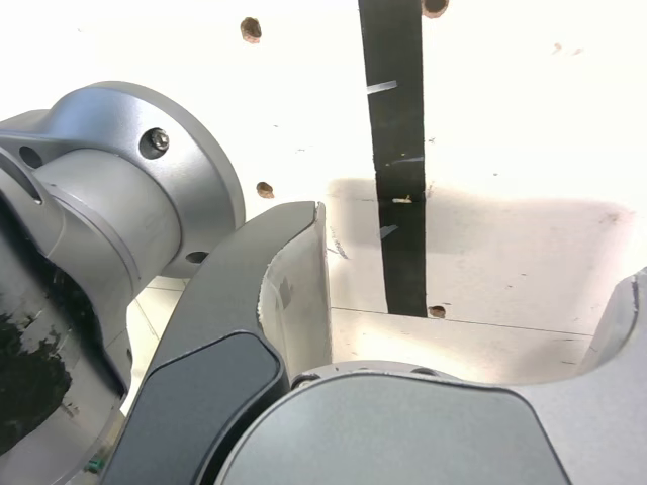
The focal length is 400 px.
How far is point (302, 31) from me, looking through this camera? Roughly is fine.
Estimated at 14cm.
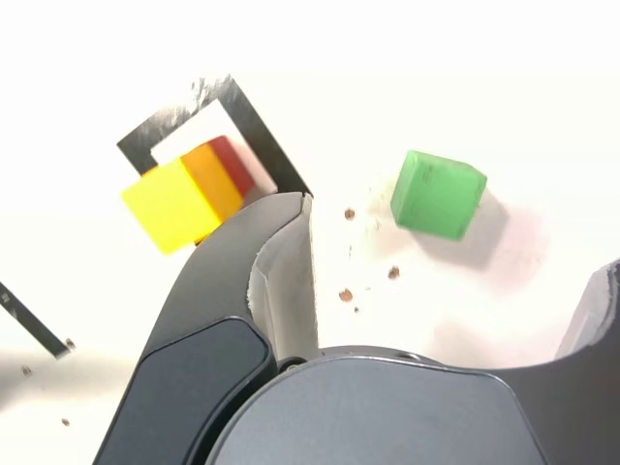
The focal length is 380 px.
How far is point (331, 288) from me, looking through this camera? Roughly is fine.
Estimated at 29cm.
